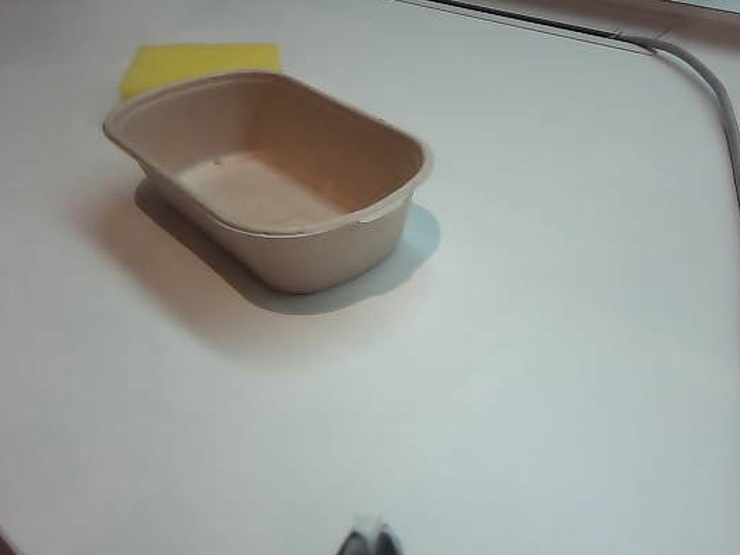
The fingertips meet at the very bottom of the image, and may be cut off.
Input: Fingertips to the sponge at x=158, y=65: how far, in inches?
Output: Approximately 17.6 inches.
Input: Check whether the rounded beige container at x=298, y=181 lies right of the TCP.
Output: No.
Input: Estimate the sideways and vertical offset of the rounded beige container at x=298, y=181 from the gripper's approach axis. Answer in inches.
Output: Left: 2.9 inches, down: 2.4 inches.
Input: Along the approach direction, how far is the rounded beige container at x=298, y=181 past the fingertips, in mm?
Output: Approximately 302 millimeters.
